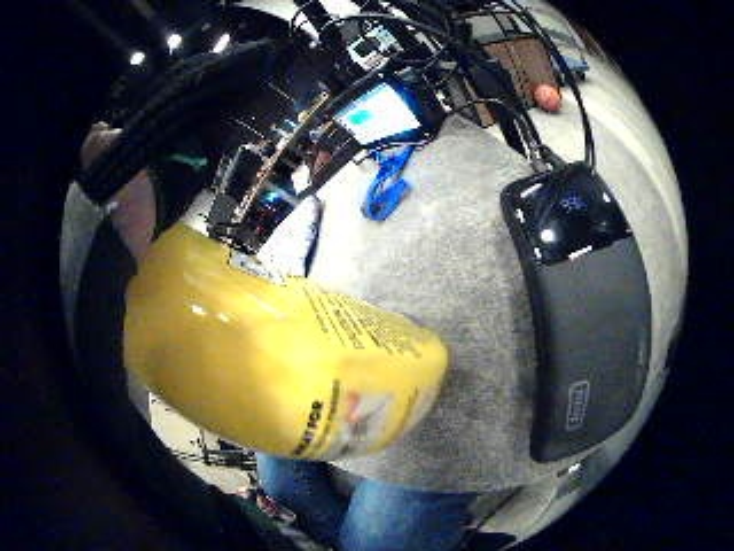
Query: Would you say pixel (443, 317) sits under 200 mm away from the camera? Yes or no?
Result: Yes.
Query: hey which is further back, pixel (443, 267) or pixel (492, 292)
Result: pixel (443, 267)
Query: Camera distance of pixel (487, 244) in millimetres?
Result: 93
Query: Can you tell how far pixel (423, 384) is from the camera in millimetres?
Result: 67
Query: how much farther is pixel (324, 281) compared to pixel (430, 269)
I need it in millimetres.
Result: 72
